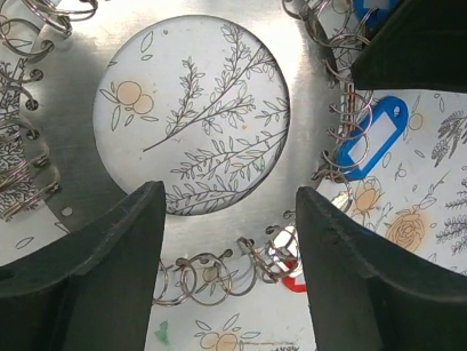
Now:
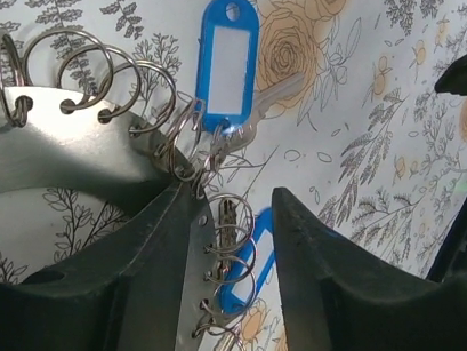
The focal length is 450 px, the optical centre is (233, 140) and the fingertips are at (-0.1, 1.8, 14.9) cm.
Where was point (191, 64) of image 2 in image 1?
out of view
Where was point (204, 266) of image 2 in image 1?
[328, 123]
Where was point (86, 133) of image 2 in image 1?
out of view
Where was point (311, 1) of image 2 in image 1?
out of view
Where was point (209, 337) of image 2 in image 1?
[328, 183]
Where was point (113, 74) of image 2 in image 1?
out of view
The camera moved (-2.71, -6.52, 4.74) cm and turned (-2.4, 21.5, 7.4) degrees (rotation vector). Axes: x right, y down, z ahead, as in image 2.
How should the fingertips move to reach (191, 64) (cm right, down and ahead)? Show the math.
In image 1: out of view, so can't triangulate
Depth ≈ 15.2 cm
Right of the camera = (x − centre x) × depth ÷ focal length = (191 − 233) × 15.2 ÷ 450 = -1.4 cm
Down from the camera = (y − centre y) × depth ÷ focal length = (64 − 140) × 15.2 ÷ 450 = -2.6 cm
From the fingertips = (right, down, depth) − fingertips = (-1.4, -2.6, 15.2) − (-0.1, 1.8, 14.9) = (-1.3, -4.4, 0.3) cm
Between the fingers? no
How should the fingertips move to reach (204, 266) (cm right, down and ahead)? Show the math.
In image 1: (328, 123)
Lens distortion: small
With the camera's turn undone = (328, 123) rotated by (2.4, -21.5, -7.4) degrees = (153, 103)
Disparity in y = 103 − 266 = -163 px
Pixels from centre = 103 − 140 = -37 px
Depth = (focal length × move down − pixels from centre × move ahead) ÷ disparity = (450 × (-6.52) − (-37) × 4.74) ÷ (-163) = (-2934 − (-175.38)) ÷ (-163) = -2758.62 ÷ (-163) = 16.9 cm
Right of the camera = (x − centre x) × depth ÷ focal length = (204 − 233) × 16.9 ÷ 450 = -1.1 cm
Down from the camera = (y − centre y) × depth ÷ focal length = (266 − 140) × 16.9 ÷ 450 = 4.7 cm
From the fingertips = (right, down, depth) − fingertips = (-1.1, 4.7, 16.9) − (-0.1, 1.8, 14.9) = (-1.0, 2.9, 2.0) cm
Between the fingers? no
